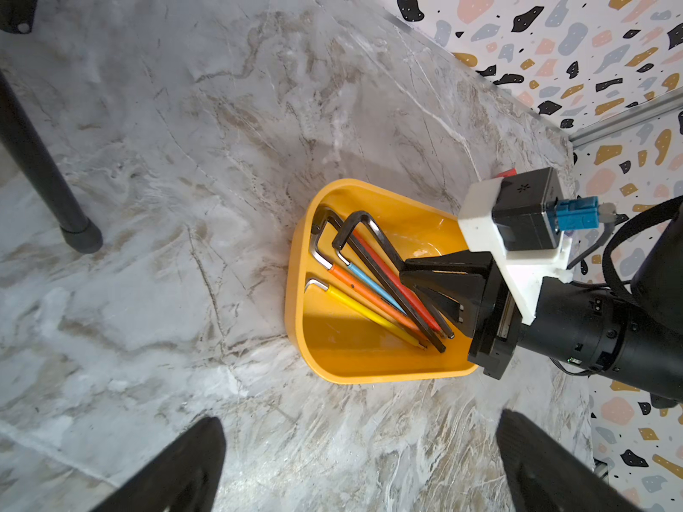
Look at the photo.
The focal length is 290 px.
**Relative to where the hand is now, is the black hex key at x=384, y=243 left or right?
A. left
B. right**
B

**Would moving the gripper 10 centimeters in its pointing direction leave it still before the black hex key at x=384, y=243?
A. No
B. Yes**
B

